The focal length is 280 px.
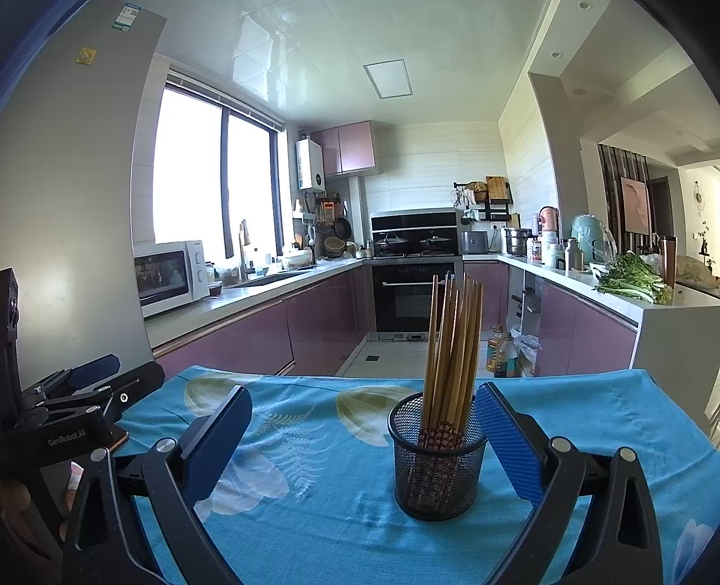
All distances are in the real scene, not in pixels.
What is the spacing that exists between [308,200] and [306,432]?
8.553 ft

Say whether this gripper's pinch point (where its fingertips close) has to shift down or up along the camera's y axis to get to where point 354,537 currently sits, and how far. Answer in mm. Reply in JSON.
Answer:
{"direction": "down", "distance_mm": 161}

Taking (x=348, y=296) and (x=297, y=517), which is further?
(x=348, y=296)

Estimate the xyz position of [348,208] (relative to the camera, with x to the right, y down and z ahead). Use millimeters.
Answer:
(-147, -1143, 2915)

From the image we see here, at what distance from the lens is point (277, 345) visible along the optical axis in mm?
1194

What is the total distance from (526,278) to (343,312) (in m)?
1.346

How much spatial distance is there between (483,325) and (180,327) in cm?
236.9

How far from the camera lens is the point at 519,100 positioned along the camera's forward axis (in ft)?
4.876

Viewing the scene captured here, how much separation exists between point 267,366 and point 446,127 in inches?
115.51

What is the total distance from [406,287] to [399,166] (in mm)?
1385

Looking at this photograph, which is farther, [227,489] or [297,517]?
[227,489]

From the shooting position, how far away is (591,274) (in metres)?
0.878

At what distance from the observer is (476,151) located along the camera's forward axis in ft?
7.985

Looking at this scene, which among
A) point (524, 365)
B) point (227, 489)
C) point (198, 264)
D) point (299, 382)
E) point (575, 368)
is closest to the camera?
point (227, 489)

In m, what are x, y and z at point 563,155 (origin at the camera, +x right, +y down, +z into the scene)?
(1.341, -1.043, 1.253)

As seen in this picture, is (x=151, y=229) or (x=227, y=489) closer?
(x=227, y=489)

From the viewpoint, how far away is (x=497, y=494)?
0.203 meters

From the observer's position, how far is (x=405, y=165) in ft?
8.817

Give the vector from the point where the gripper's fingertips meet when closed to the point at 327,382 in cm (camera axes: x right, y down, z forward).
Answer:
(-5.8, 8.1, 31.4)

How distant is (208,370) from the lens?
1.661 feet

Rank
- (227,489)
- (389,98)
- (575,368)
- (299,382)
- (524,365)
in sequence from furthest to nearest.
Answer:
(389,98) → (524,365) → (575,368) → (299,382) → (227,489)

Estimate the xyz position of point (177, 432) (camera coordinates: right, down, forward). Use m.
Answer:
(-0.281, 0.183, 0.320)

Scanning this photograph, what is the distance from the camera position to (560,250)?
1195mm

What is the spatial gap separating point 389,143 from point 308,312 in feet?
7.460

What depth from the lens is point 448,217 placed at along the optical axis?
2598mm

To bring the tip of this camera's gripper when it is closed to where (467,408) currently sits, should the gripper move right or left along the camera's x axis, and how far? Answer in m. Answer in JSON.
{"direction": "right", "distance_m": 0.093}

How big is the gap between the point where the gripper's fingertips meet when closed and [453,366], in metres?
0.137
